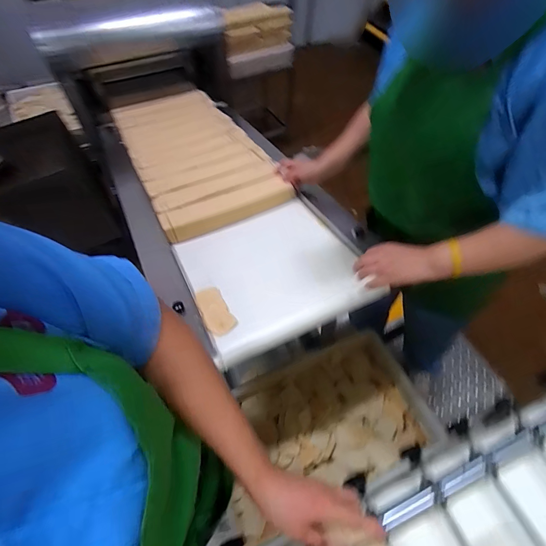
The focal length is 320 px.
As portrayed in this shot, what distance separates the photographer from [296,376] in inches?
43.32

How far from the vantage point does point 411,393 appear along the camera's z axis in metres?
1.047

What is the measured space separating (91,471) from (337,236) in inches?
29.45

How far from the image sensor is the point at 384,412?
1014mm

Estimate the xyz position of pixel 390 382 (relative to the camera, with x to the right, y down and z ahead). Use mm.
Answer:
(391, 363, 1071)

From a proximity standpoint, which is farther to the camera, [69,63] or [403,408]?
[69,63]

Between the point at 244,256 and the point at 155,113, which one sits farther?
the point at 155,113

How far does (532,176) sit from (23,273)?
25.79 inches

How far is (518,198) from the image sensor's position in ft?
1.720

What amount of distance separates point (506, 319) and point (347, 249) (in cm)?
156.0

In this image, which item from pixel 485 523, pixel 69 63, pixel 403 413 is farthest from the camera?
pixel 69 63

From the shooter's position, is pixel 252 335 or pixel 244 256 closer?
pixel 252 335

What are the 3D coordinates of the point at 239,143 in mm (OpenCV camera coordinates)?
(-110, -431, 1073)

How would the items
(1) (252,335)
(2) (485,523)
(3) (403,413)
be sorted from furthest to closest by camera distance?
(3) (403,413) > (1) (252,335) > (2) (485,523)

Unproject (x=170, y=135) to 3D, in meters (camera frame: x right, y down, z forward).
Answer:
(-0.360, -0.480, 1.131)

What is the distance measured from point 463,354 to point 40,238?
1.726 meters

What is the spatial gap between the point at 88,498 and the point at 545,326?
2.203 meters

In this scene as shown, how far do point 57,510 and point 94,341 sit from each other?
11.8cm

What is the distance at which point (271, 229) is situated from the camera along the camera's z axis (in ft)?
2.944

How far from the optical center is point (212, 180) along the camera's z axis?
38.07 inches

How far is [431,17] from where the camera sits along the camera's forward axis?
683 millimetres

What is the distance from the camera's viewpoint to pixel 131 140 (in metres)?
1.168

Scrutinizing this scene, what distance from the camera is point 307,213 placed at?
2.949ft
